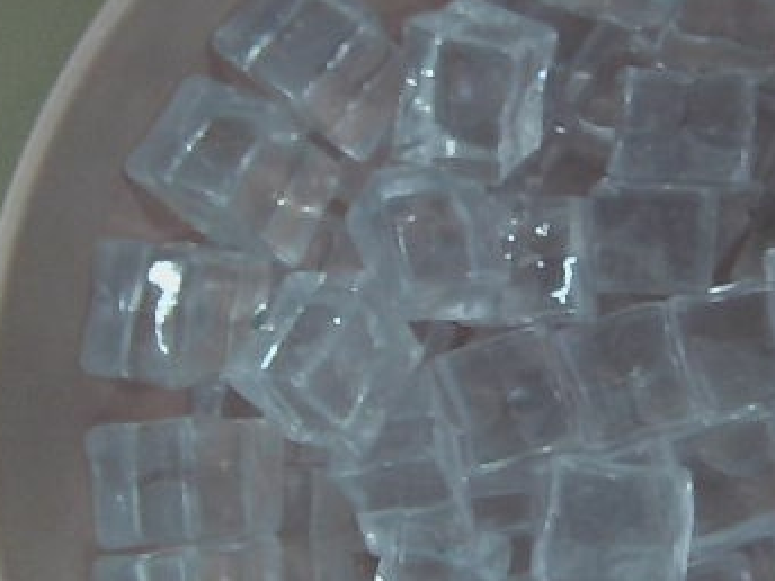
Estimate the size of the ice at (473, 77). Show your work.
Real size ≈ 2.9 cm
Edges: (459, 171), (485, 0)
Size in pixels = √((485 − 459)² + (171 − 0)²) = 173 px
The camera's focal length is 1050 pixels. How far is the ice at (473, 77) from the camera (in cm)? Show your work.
Depth = focal length × real size / size in pixels = 1050 × 2.9 / 173 = 17.6 cm
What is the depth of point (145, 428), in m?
0.171
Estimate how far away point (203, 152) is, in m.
0.170
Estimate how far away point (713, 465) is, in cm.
19.4
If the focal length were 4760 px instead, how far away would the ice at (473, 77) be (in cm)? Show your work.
Depth = focal length × real size / size in pixels = 4760 × 2.9 / 173 = 79.8 cm
